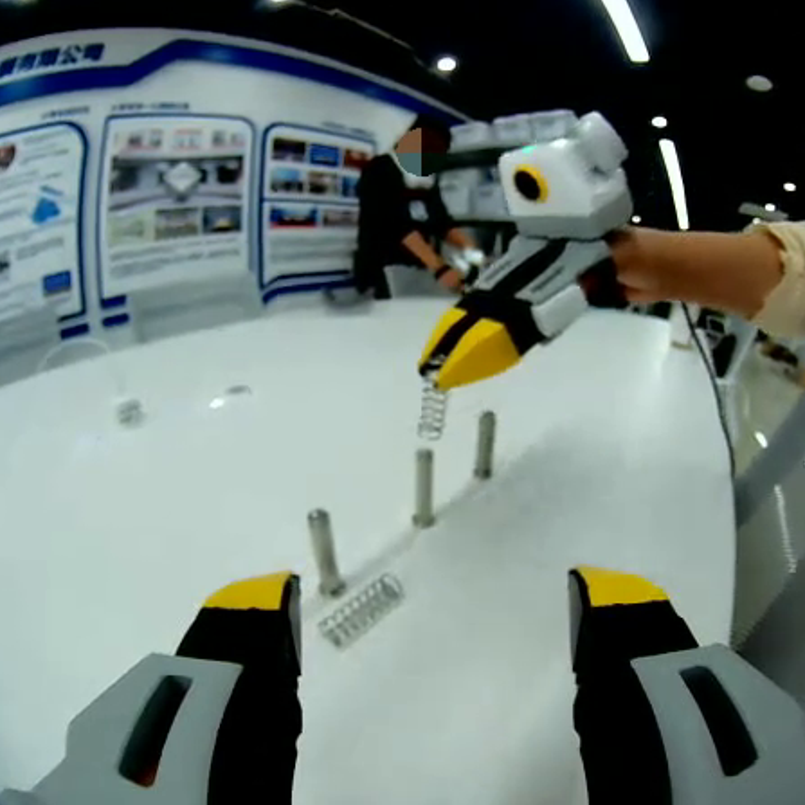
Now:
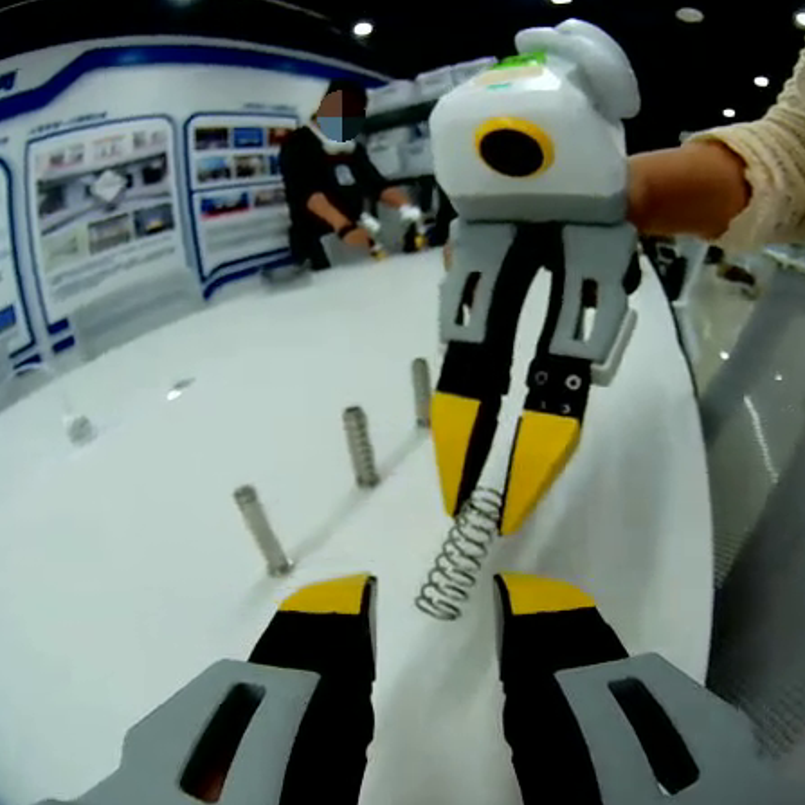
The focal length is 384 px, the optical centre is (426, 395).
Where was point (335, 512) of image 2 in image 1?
[391, 546]
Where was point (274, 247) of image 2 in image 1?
[337, 268]
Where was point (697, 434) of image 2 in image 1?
[730, 509]
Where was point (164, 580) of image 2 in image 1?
[209, 581]
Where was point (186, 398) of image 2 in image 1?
[243, 406]
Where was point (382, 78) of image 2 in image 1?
[460, 116]
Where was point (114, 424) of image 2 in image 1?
[165, 414]
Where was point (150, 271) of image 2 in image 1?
[212, 268]
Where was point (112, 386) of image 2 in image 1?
[165, 376]
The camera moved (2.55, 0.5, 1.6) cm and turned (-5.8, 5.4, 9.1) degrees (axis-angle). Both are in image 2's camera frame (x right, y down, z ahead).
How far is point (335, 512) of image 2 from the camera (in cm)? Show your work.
Match in image 1: (391, 546)
Lens distortion: too large to triangulate
Depth ≈ 23.2 cm
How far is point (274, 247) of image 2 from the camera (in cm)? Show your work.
Match in image 1: (337, 268)
Lens distortion: too large to triangulate
Depth ≈ 235.4 cm
